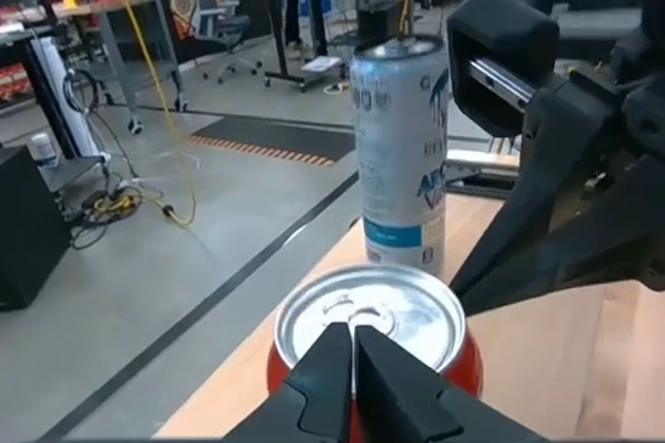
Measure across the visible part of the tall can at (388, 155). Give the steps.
Actual size: about 5.3 cm
Opposite edges: (357, 155), (445, 155)
Size in pixels = 445 - 357 = 88 px
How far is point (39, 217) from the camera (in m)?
2.241
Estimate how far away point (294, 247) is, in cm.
218.8
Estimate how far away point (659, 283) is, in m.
0.169
